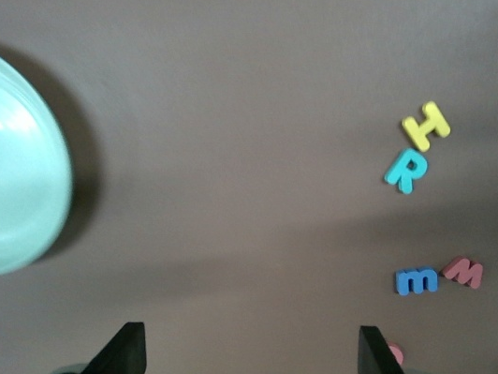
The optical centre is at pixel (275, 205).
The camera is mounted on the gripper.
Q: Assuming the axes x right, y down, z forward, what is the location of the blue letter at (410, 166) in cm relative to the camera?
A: [11.9, -3.4, 31.8]
